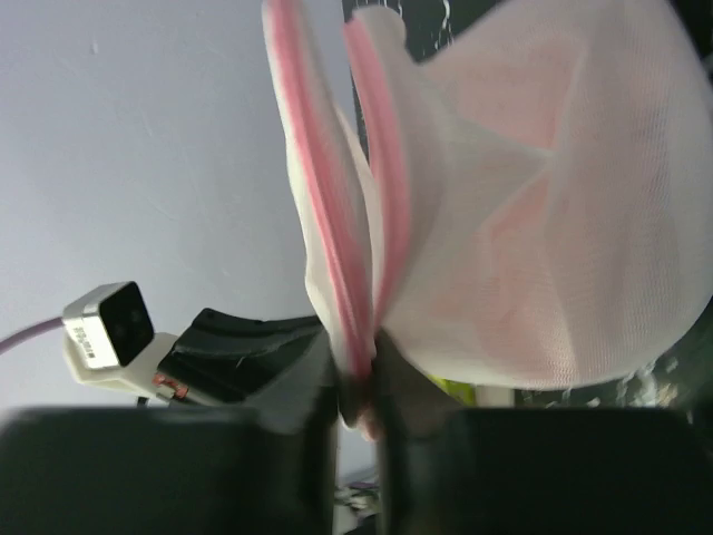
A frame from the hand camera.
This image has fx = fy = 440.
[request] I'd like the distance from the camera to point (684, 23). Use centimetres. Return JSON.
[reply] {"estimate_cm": 15.6}
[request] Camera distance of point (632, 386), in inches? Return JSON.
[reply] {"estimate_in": 8.7}
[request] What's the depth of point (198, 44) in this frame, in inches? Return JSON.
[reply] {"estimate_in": 19.5}
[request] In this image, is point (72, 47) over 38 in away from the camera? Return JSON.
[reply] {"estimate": false}
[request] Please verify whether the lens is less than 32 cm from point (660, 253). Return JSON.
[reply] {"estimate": true}
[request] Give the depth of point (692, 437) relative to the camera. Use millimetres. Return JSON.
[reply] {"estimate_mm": 33}
